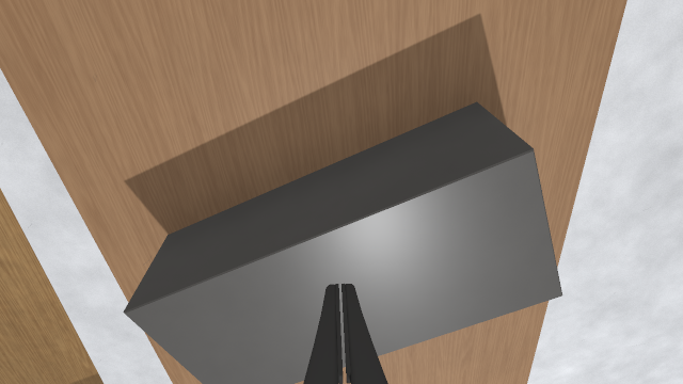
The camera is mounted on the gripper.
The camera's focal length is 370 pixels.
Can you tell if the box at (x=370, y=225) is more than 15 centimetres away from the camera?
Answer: yes
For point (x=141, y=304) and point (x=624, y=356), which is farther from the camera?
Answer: point (x=624, y=356)
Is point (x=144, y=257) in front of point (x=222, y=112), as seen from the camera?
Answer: no
